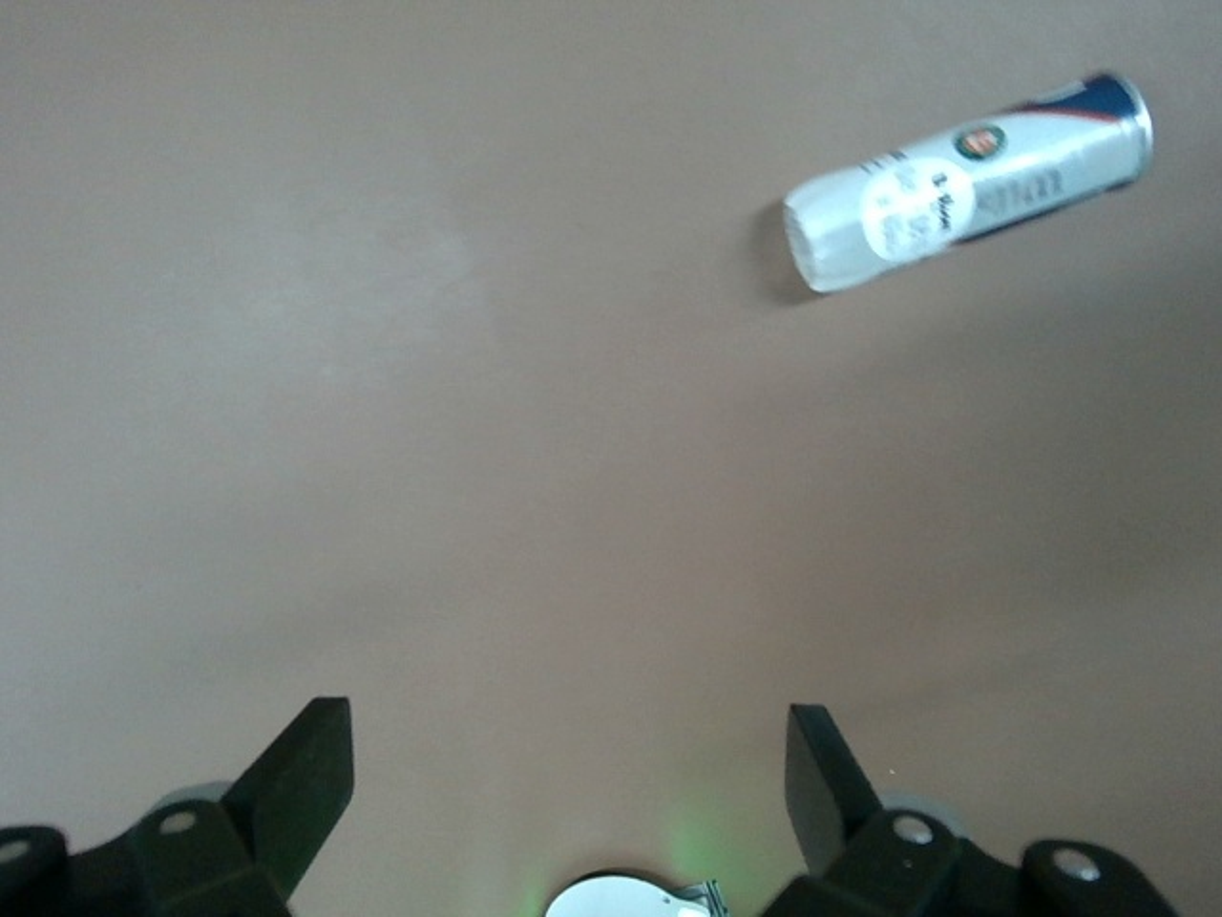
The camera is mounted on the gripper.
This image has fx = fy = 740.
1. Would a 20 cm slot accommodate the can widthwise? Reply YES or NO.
YES
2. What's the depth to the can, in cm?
~46.5 cm
